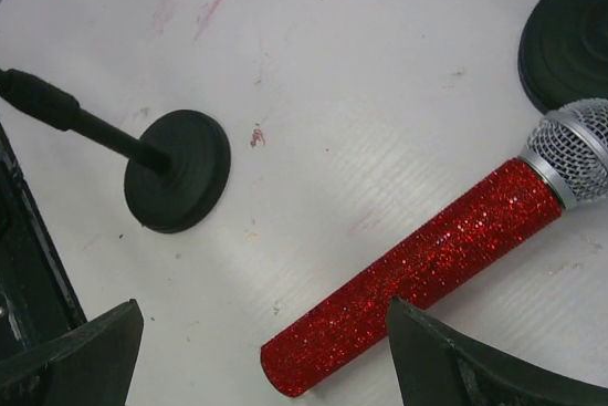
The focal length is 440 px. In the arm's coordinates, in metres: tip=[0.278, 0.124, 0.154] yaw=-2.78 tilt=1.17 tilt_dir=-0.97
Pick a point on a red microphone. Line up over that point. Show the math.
Red microphone: at (574, 162)
Where the gripper would land: (365, 328)
Error right in the picture: about 0.108 m
Error up in the picture: about 0.070 m
Picture right, in the arm's axes = (cos(yaw), sin(yaw)) = (cos(-2.78), sin(-2.78)) = (-0.935, -0.354)
Picture up, in the arm's axes = (-sin(yaw), cos(yaw)) = (0.354, -0.935)
Move = error right * picture right + error up * picture up = 0.108 * (-0.935, -0.354) + 0.070 * (0.354, -0.935) = (-0.076, -0.104) m
Goal = tip + move = (0.278, 0.124) + (-0.076, -0.104) = (0.202, 0.020) m
Length of the move = sqrt((-0.076)^2 + (-0.104)^2) = 0.129 m
Lined up before moving (within 0.02 m)? 0.129 >= 0.02, so no
